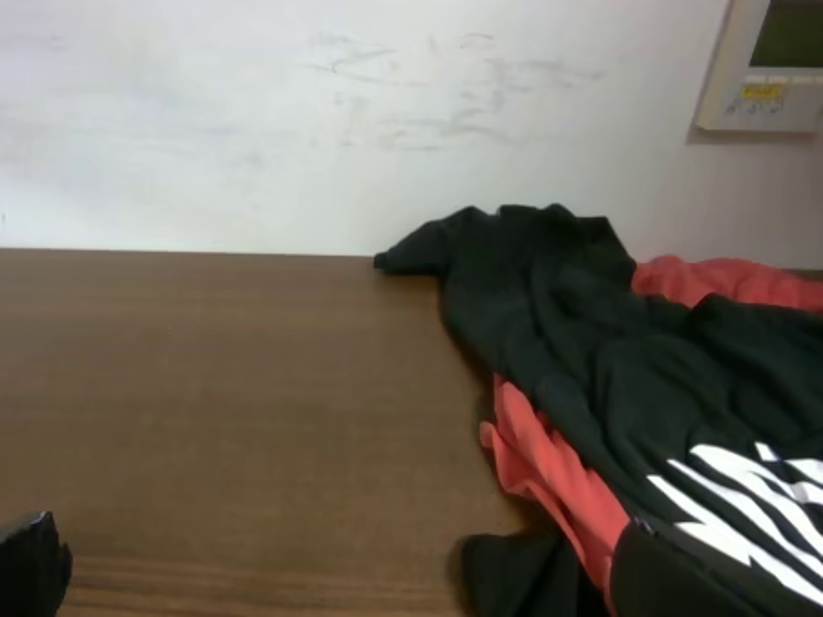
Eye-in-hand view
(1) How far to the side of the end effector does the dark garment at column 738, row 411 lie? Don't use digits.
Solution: two hundred thirty-four millimetres to the right
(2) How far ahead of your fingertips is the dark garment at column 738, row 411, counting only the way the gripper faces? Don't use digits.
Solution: two hundred twenty-four millimetres
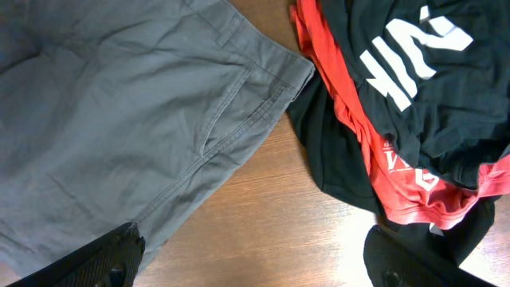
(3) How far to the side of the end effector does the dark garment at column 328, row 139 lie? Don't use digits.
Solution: ninety-five millimetres to the right
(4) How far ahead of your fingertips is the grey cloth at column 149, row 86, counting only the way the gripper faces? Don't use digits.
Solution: two hundred eighty millimetres
